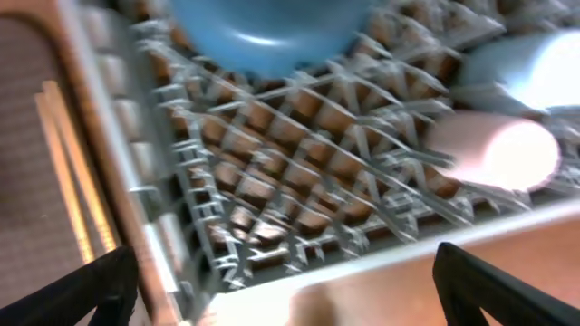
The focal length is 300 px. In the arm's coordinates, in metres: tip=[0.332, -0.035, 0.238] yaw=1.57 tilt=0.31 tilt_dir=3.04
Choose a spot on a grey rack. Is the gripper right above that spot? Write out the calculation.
Grey rack: pixel (298, 180)
Where the gripper would land: (281, 167)
Gap right in the picture ≈ 0.020 m
Gap up in the picture ≈ -0.016 m
Picture right, in the arm's axes = (cos(yaw), sin(yaw)) = (cos(1.57), sin(1.57)) = (0.001, 1.000)
Picture up, in the arm's axes = (-sin(yaw), cos(yaw)) = (-1.000, 0.001)
Move = gap right × picture right + gap up × picture up = 0.020 × (0.001, 1.000) + (-0.016) × (-1.000, 0.001) = (0.016, 0.020) m
Goal = tip + move = (0.332, -0.035) + (0.016, 0.020) = (0.348, -0.015) m
Length of the move = √(0.016² + 0.020²) = 0.026 m
Lined up (within 0.02 m)? 0.026 ≥ 0.02, so no
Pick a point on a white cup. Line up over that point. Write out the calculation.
White cup: pixel (498, 148)
Where the gripper would land: (281, 167)
Gap right in the picture ≈ 0.175 m
Gap up in the picture ≈ 0.029 m
Picture right, in the arm's axes = (cos(yaw), sin(yaw)) = (cos(1.57), sin(1.57)) = (0.001, 1.000)
Picture up, in the arm's axes = (-sin(yaw), cos(yaw)) = (-1.000, 0.001)
Move = gap right × picture right + gap up × picture up = 0.175 × (0.001, 1.000) + 0.029 × (-1.000, 0.001) = (-0.029, 0.175) m
Goal = tip + move = (0.332, -0.035) + (-0.029, 0.175) = (0.303, 0.140) m
Length of the move = √((-0.029)² + 0.175²) = 0.177 m
Lined up before the move (within 0.02 m)? 0.177 ≥ 0.02, so no
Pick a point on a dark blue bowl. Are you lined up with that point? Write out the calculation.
Dark blue bowl: pixel (263, 27)
Where the gripper would land: (281, 167)
Gap right in the picture ≈ -0.014 m
Gap up in the picture ≈ 0.123 m
Picture right, in the arm's axes = (cos(yaw), sin(yaw)) = (cos(1.57), sin(1.57)) = (0.001, 1.000)
Picture up, in the arm's axes = (-sin(yaw), cos(yaw)) = (-1.000, 0.001)
Move = gap right × picture right + gap up × picture up = -0.014 × (0.001, 1.000) + 0.123 × (-1.000, 0.001) = (-0.123, -0.014) m
Goal = tip + move = (0.332, -0.035) + (-0.123, -0.014) = (0.209, -0.049) m
Length of the move = √((-0.123)² + (-0.014)²) = 0.124 m
Lined up (within 0.02 m)? 0.124 ≥ 0.02, so no
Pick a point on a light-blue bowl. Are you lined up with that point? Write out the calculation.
Light-blue bowl: pixel (535, 72)
Where the gripper would land: (281, 167)
Gap right in the picture ≈ 0.199 m
Gap up in the picture ≈ 0.089 m
Picture right, in the arm's axes = (cos(yaw), sin(yaw)) = (cos(1.57), sin(1.57)) = (0.001, 1.000)
Picture up, in the arm's axes = (-sin(yaw), cos(yaw)) = (-1.000, 0.001)
Move = gap right × picture right + gap up × picture up = 0.199 × (0.001, 1.000) + 0.089 × (-1.000, 0.001) = (-0.089, 0.199) m
Goal = tip + move = (0.332, -0.035) + (-0.089, 0.199) = (0.243, 0.164) m
Length of the move = √((-0.089)² + 0.199²) = 0.218 m
Lined up (within 0.02 m)? 0.218 ≥ 0.02, so no
